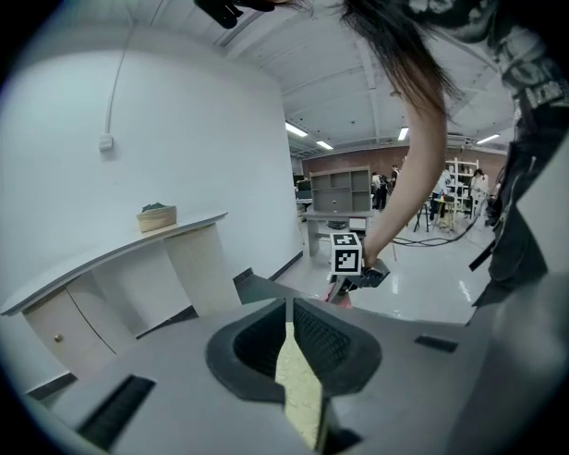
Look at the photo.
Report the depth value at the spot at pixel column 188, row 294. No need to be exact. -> About 62 cm.
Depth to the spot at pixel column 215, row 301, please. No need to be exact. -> About 66 cm.
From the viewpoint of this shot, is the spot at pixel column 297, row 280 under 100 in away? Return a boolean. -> True
